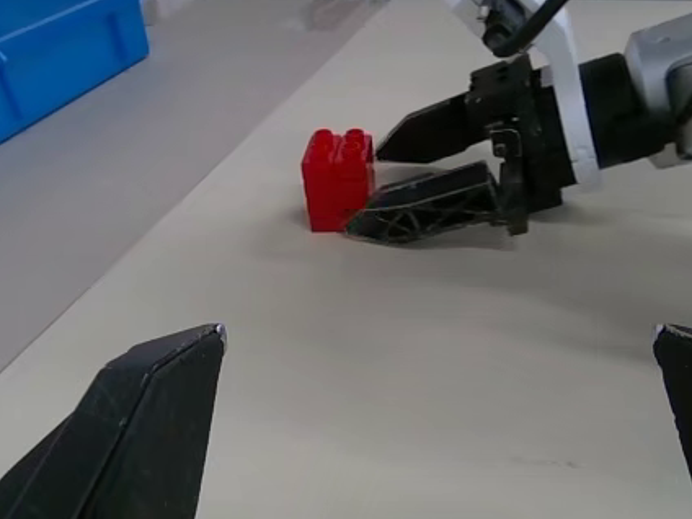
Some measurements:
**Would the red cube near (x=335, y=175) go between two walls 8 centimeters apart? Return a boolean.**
True

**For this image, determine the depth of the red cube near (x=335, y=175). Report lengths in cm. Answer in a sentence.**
The red cube near (x=335, y=175) sits 30.2 centimeters from the camera.

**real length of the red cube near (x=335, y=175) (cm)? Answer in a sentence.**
A ruler laid along the red cube near (x=335, y=175) would read about 5.0 centimeters.

